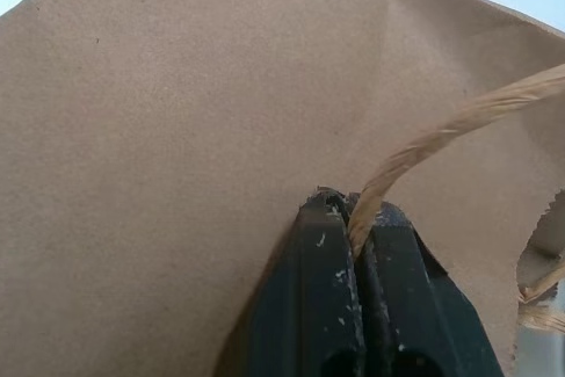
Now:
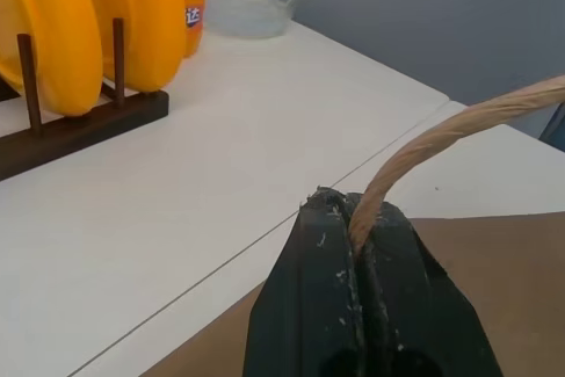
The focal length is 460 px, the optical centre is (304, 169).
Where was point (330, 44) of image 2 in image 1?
out of view
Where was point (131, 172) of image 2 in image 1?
out of view
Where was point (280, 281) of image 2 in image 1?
on the gripper
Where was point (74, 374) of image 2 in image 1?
out of view
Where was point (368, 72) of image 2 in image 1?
out of view
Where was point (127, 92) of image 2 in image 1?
out of view
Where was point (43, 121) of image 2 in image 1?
out of view
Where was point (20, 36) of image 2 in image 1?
out of view
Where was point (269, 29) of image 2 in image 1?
out of view
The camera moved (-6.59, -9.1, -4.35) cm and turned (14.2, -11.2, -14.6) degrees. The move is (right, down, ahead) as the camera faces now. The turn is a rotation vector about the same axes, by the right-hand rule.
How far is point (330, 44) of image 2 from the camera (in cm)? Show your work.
In image 1: out of view, so can't triangulate
Estimated depth ≈ 66.1 cm
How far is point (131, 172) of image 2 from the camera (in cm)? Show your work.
In image 1: out of view, so can't triangulate
Estimated depth ≈ 35.6 cm
